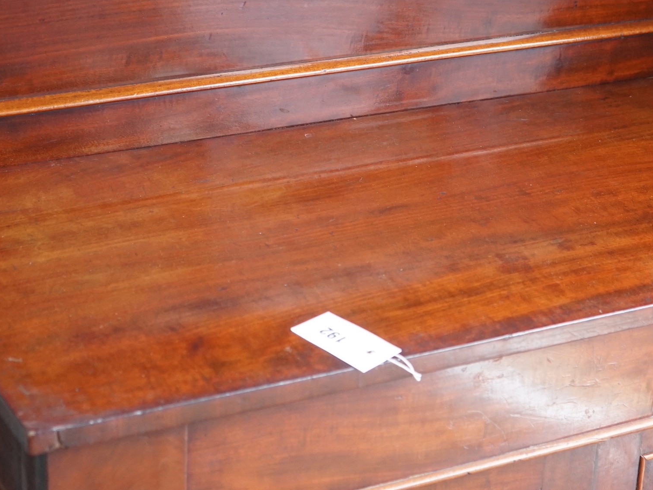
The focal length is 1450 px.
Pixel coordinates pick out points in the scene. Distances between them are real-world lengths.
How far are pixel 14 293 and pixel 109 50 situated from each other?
358 millimetres

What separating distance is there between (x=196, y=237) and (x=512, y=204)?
356 mm

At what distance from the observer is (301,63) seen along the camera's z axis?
176 cm

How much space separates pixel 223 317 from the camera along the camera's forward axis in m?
1.38

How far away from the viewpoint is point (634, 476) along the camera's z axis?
158 cm

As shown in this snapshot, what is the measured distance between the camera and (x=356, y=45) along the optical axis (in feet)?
5.83

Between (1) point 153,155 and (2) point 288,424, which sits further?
(1) point 153,155

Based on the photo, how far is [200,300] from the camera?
4.61 feet

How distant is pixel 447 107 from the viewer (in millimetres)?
1865

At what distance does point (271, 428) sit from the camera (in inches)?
52.8

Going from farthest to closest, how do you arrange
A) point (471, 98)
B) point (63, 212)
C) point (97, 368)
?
1. point (471, 98)
2. point (63, 212)
3. point (97, 368)

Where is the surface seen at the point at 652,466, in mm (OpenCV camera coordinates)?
(359, 245, 1590)

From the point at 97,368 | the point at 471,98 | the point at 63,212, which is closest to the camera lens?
the point at 97,368

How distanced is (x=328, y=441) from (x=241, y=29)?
1.81 feet

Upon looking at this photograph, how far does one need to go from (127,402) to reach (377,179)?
510 mm

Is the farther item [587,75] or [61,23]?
[587,75]

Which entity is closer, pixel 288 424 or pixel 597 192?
pixel 288 424

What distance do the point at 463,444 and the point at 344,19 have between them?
0.57 m

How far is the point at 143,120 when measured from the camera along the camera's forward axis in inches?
66.9

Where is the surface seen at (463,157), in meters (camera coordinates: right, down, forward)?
(0.16, -0.10, 1.72)

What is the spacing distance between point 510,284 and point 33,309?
0.46 metres

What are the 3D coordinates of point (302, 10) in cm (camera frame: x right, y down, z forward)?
(-3, -28, 172)

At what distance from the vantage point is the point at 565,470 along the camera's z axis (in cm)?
153
